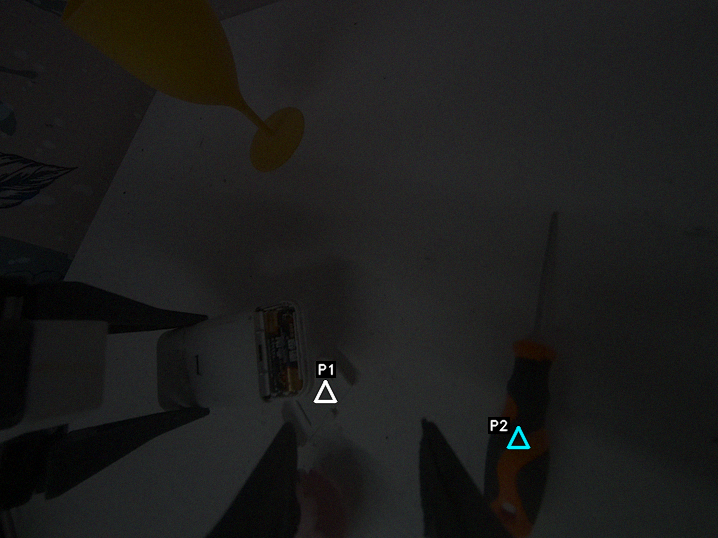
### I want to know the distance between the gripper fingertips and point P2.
Approximately 3.5 inches

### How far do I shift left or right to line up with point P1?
Left 0.8 inches

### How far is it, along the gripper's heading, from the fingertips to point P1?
Approximately 3.6 inches

